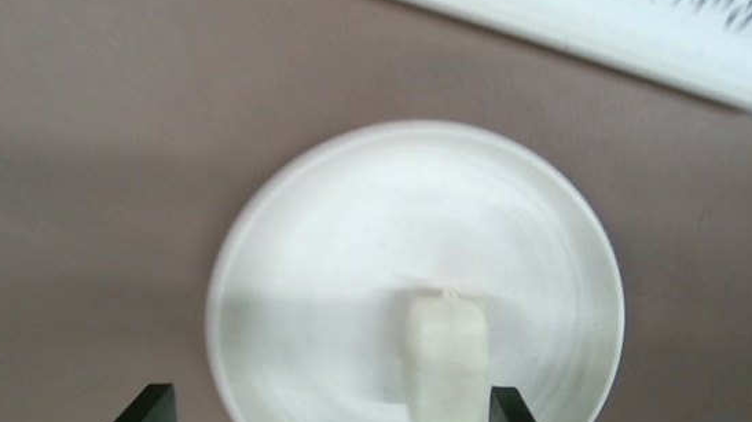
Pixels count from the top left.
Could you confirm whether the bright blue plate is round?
The plate is round, but it is white rather than bright blue.
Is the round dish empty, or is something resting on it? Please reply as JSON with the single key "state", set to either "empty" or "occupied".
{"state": "occupied"}
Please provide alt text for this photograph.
A slightly blurred view from above of a pale, oblong object on a round white plate, set on a brown surface, with dark gripper tips at the lower edge.
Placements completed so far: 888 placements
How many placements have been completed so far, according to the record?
888 placements
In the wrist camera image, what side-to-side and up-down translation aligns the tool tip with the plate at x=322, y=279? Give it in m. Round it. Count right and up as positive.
[-0.01, 0.02]
